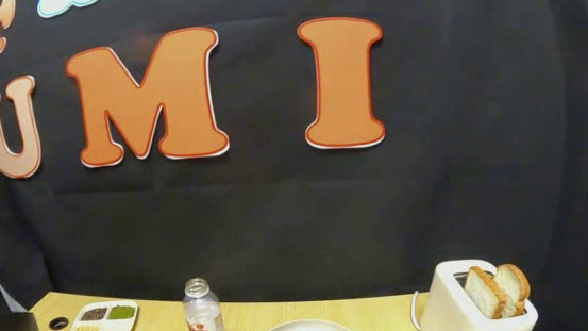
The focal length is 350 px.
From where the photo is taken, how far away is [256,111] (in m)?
0.653

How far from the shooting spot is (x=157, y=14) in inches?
23.96

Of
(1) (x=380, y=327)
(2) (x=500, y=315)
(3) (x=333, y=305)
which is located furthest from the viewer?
(3) (x=333, y=305)

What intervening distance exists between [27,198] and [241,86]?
65.6cm

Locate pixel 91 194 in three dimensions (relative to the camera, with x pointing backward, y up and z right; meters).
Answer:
(-0.700, -0.062, -0.474)

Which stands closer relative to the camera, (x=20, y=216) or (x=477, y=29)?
(x=477, y=29)

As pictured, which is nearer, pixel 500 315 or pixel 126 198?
pixel 500 315

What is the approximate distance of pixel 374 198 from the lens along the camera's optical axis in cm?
68.5

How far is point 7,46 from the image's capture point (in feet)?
1.971

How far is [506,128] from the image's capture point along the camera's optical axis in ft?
2.117

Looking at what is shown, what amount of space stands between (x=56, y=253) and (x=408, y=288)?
932mm

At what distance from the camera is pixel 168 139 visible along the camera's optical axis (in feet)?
2.190

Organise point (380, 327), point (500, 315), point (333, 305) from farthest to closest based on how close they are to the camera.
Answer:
point (333, 305) → point (380, 327) → point (500, 315)

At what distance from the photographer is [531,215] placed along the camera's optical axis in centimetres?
67.8

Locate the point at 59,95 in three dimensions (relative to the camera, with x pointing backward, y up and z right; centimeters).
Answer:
(-64.2, 21.1, -53.4)

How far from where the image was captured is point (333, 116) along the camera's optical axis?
2.141ft

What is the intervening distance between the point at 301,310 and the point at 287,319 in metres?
0.045

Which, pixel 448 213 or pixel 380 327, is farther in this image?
pixel 448 213

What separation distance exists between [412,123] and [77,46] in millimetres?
749

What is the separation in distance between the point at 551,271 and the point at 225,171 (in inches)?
33.46

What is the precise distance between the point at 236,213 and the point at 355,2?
55.6 cm

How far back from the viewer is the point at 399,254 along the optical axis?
0.708 metres

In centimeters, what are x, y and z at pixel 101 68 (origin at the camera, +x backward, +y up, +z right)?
(-63.1, 25.6, -40.6)
